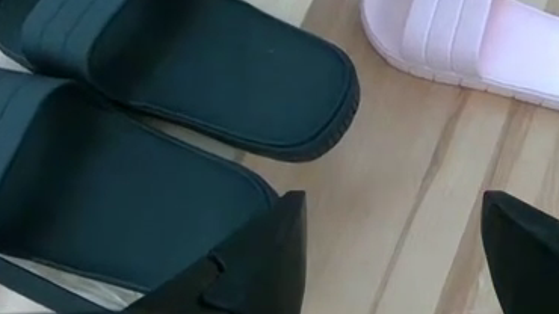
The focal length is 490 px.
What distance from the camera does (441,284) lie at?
389 millimetres

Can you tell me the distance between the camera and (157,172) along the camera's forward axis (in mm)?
272

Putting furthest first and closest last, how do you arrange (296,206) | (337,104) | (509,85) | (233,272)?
(509,85) > (337,104) > (296,206) > (233,272)

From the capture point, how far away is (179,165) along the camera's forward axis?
27.2 cm

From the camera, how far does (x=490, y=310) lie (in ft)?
1.234

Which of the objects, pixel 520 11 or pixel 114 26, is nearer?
pixel 114 26

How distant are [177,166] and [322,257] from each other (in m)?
0.186

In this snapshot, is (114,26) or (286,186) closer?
(114,26)

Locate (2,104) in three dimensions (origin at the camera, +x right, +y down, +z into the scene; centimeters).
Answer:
(-13.7, -2.7, 26.5)

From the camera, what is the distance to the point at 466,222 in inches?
15.68

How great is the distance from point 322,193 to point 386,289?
0.313 ft

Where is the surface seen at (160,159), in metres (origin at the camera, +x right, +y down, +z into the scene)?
(-0.062, 0.001, 0.275)

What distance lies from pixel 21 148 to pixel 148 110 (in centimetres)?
6.3

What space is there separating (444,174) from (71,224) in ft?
0.945

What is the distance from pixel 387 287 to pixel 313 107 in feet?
0.655

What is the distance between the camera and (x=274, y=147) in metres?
0.263

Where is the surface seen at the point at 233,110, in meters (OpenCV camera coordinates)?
(-0.024, -0.026, 0.274)

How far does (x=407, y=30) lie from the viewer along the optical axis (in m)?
0.414

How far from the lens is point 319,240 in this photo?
1.374 feet

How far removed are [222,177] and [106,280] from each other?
0.075m

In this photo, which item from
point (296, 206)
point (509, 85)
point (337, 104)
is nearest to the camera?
point (296, 206)

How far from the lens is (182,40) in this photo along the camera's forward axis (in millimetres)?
294
